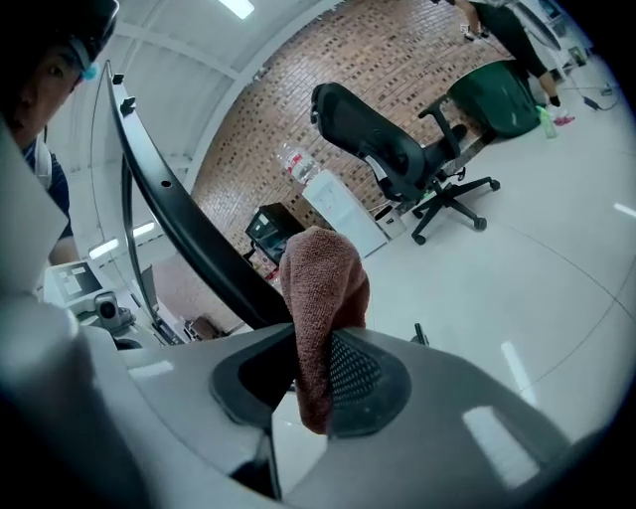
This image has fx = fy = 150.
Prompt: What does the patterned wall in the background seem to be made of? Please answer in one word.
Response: Brick

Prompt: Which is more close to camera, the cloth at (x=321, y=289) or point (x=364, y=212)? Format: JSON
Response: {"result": "cloth at (x=321, y=289)"}

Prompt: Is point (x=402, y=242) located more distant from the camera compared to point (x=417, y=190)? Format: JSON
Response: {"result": true}

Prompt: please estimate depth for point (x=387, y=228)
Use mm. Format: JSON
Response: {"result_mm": 1100}

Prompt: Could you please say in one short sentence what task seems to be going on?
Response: The gripper seems to be picking up or holding a reddish-brown cloth.

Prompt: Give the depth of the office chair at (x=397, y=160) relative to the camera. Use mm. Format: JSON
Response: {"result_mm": 621}

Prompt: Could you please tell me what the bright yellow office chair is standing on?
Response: The office chair is black, not yellow; it stands on a pale, shiny floor.

